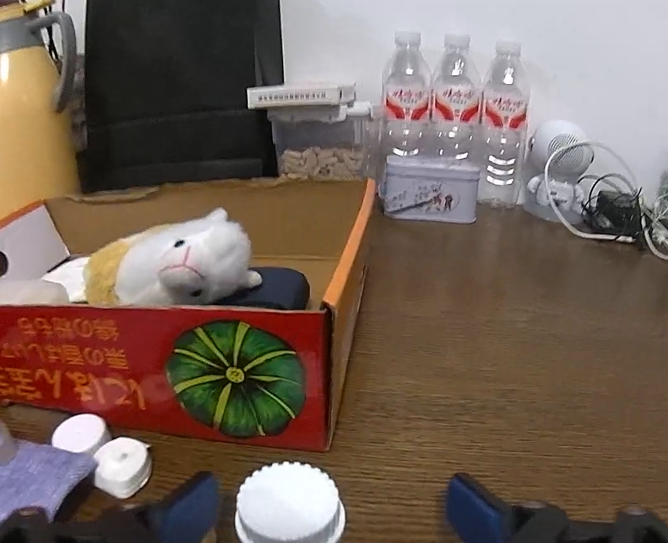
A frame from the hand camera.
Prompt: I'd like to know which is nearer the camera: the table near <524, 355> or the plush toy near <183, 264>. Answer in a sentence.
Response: Of the table near <524, 355> and the plush toy near <183, 264>, the camera is closer to the plush toy.

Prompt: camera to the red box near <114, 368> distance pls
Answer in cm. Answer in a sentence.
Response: In this image, the depth of the red box near <114, 368> is roughly 18.8cm.

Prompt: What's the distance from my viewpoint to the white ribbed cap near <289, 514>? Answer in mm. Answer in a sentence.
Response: From the viewpoint of this photo, the white ribbed cap near <289, 514> is 145mm away.

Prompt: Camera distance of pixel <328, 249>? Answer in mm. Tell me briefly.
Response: The estimated depth of pixel <328, 249> from the camera is 398mm.

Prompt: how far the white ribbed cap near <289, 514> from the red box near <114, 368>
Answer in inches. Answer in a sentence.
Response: The 3D distance between the white ribbed cap near <289, 514> and the red box near <114, 368> comes to 4.0in.

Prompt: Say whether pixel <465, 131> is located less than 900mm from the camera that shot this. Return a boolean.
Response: True

